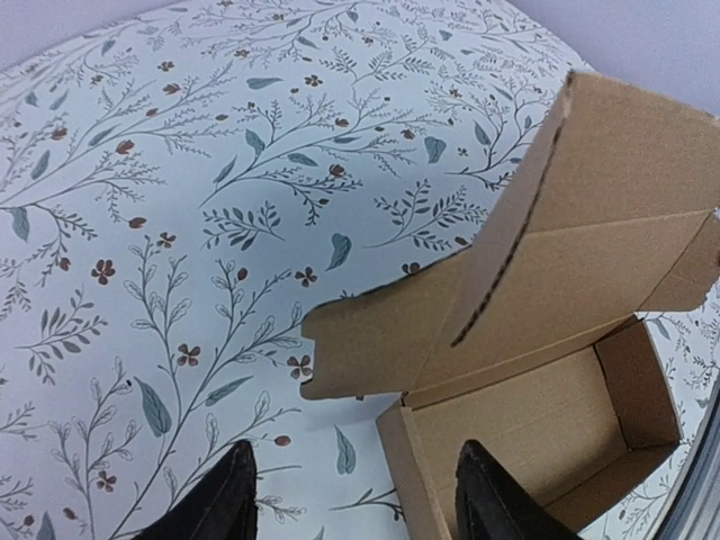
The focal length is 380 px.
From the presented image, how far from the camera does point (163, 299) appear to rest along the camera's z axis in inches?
8.06

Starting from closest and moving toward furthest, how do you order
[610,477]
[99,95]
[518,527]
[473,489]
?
[518,527] < [473,489] < [610,477] < [99,95]

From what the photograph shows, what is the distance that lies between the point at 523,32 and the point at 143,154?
0.565 m

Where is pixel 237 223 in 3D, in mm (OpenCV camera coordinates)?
(-76, -26, 238)

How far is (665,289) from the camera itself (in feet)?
0.564

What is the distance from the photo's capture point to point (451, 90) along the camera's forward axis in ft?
1.158

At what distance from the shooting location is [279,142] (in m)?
0.276

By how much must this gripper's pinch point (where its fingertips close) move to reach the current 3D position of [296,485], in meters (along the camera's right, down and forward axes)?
(-0.031, 0.062, 0.082)

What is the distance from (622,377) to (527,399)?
8.0cm

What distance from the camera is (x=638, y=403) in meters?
0.206

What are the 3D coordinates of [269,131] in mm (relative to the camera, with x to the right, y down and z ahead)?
(-67, -103, 279)

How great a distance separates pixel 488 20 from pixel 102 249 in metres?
0.577

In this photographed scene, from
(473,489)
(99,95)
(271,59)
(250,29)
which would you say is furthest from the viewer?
(250,29)

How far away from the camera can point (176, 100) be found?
0.278 metres

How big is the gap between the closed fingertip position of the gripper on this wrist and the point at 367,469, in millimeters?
109

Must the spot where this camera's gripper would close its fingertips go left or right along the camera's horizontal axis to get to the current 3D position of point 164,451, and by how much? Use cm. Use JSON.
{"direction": "left", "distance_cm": 10.1}

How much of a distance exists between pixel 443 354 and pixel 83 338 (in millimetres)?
197

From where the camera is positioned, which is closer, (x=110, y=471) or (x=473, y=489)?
(x=473, y=489)

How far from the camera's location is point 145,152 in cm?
24.9

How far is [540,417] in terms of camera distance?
0.703 ft

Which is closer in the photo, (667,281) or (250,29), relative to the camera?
(667,281)

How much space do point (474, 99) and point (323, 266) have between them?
0.251m

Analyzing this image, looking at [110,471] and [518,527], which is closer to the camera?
[518,527]

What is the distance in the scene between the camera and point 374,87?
329 millimetres

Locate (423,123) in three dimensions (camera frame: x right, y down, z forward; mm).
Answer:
(59, -124, 318)

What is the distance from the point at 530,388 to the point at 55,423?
0.289 meters

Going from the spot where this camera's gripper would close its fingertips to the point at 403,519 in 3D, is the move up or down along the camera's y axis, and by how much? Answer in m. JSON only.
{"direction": "down", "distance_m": 0.085}
